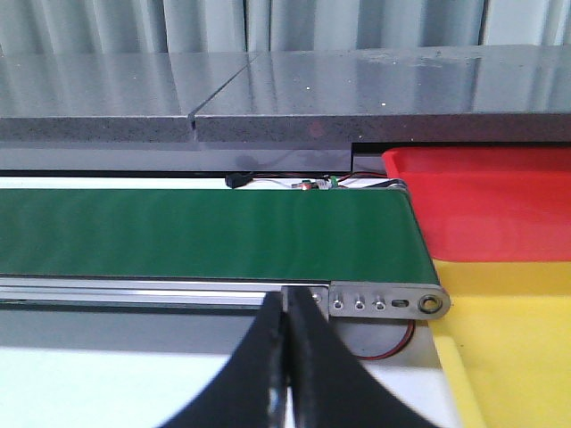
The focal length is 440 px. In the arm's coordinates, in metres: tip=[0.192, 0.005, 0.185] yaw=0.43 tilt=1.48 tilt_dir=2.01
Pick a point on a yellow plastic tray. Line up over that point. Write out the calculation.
Yellow plastic tray: pixel (502, 339)
Spot straight below the gripper: below the image
Offset right in the image ≈ 0.155 m
Offset up in the image ≈ 0.175 m
Image right, in the arm's axes = (cos(yaw), sin(yaw)) = (cos(0.43), sin(0.43)) = (0.909, 0.417)
Image up, in the arm's axes = (-sin(yaw), cos(yaw)) = (-0.417, 0.909)
Move = offset right * image right + offset up * image up = 0.155 * (0.909, 0.417) + 0.175 * (-0.417, 0.909) = (0.068, 0.224) m
Target = tip + move = (0.192, 0.005) + (0.068, 0.224) = (0.260, 0.229) m
Distance to move = sqrt(0.068^2 + 0.224^2) = 0.234 m
Lined up to begin with (within 0.02 m)? 0.234 >= 0.02, so no
